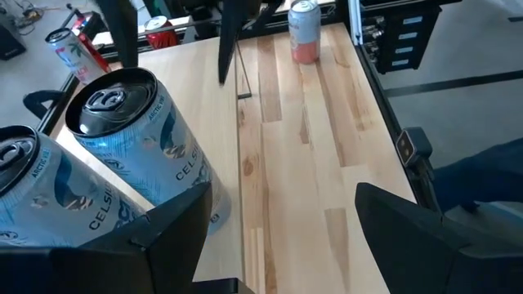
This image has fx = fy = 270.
Straight-line range from the fingertips to the can at column 62, row 207: 128 mm.
